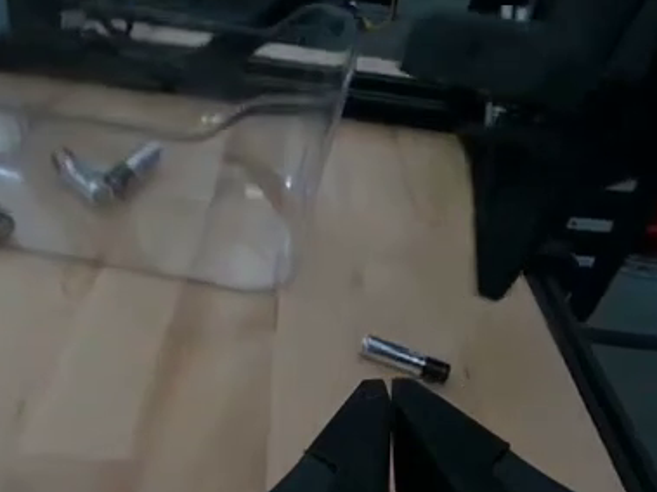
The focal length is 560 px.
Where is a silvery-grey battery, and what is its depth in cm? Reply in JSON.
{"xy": [382, 352], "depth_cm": 27.3}
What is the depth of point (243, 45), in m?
0.463
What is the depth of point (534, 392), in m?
0.276
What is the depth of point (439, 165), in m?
0.449
